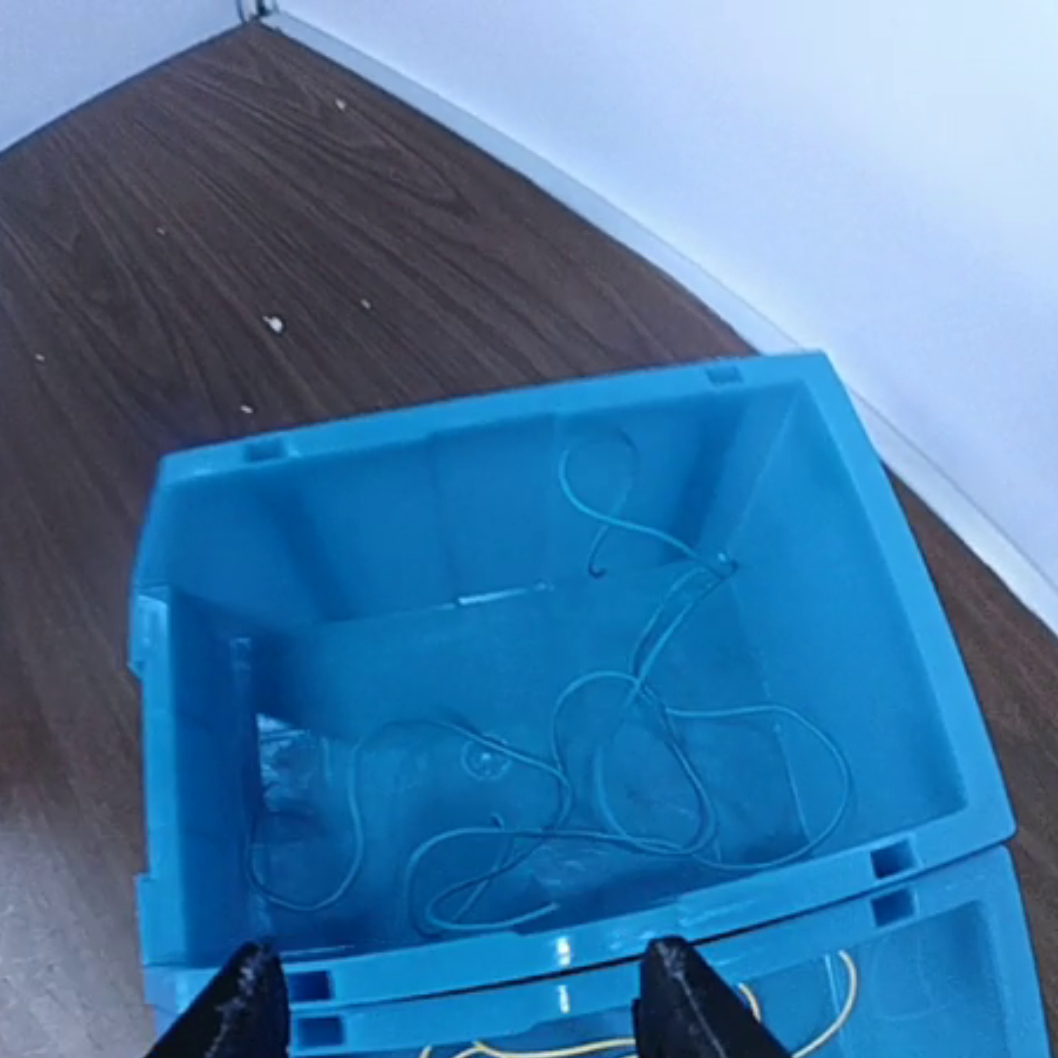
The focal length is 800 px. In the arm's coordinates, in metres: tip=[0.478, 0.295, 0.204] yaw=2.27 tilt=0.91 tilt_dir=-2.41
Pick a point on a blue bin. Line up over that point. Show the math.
Blue bin: pixel (545, 679)
Going straight down, the gripper lands at: (477, 973)
Offset right in the image ≈ 0.025 m
Offset up in the image ≈ 0.107 m
Image right, in the arm's axes = (cos(yaw), sin(yaw)) = (cos(2.27), sin(2.27)) = (-0.644, 0.765)
Image up, in the arm's axes = (-sin(yaw), cos(yaw)) = (-0.765, -0.644)
Move = offset right * image right + offset up * image up = 0.025 * (-0.644, 0.765) + 0.107 * (-0.765, -0.644) = (-0.098, -0.050) m
New position = tip + move = (0.478, 0.295) + (-0.098, -0.050) = (0.380, 0.245) m
Length of the move = sqrt((-0.098)^2 + (-0.050)^2) = 0.110 m
Lined up before moving (within 0.02 m)? 0.110 >= 0.02, so no
